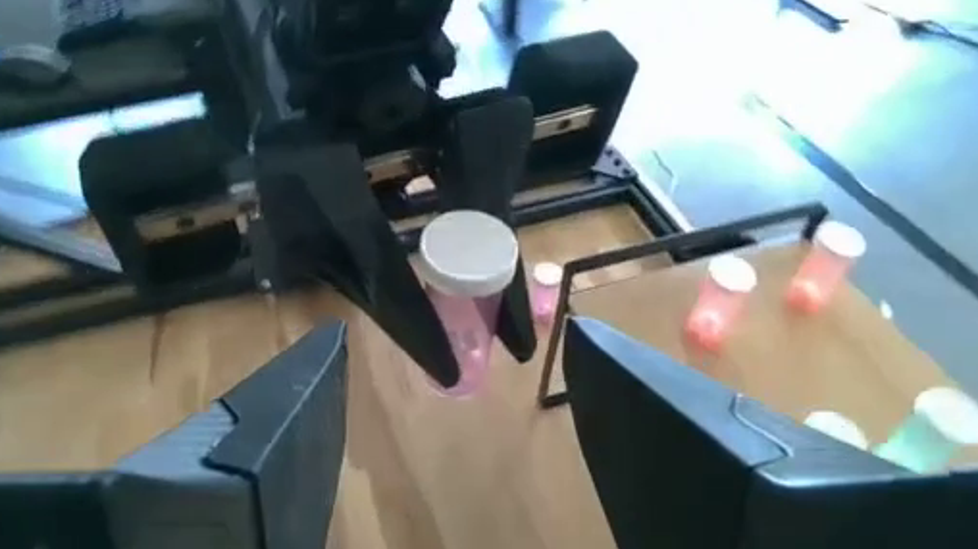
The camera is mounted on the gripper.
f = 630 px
Query: need to line the fingers up with the pink bottle located at (x=838, y=251), which way, left or right?
Result: Right.
Query: How much further along its pointing direction must the tool tip go to reach the level of the pink bottle located at (x=838, y=251)? Roughly is fine. Say it as you would aloud.
Result: Twenty-six centimetres.
Query: How far should I advance the hand so its fingertips are level with the white cap located at (x=468, y=245)? Roughly is fine. Say it as you would aloud.
Result: Five centimetres.
